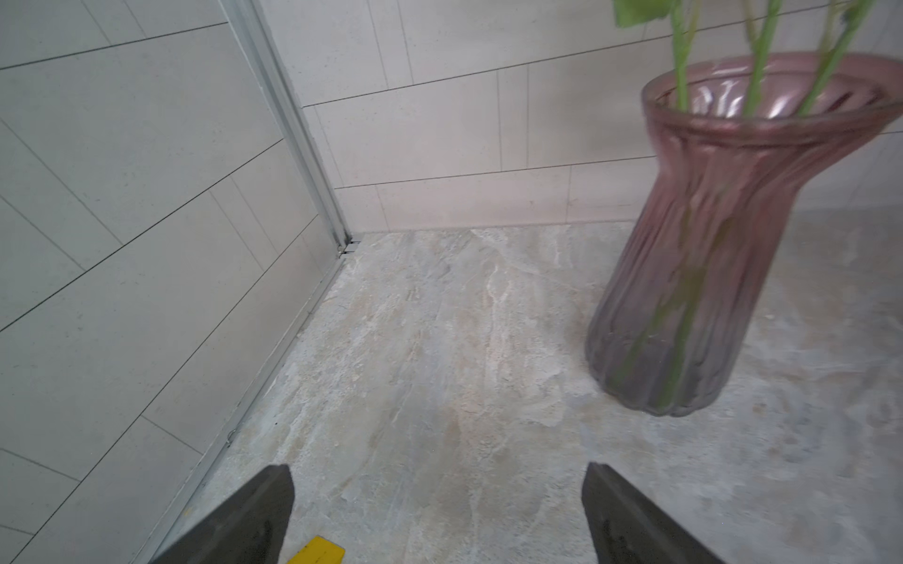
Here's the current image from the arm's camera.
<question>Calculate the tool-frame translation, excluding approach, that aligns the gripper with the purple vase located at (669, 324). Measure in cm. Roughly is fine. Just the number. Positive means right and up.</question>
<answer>16, -3</answer>
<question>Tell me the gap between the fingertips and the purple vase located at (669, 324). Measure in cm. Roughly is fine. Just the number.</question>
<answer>20</answer>
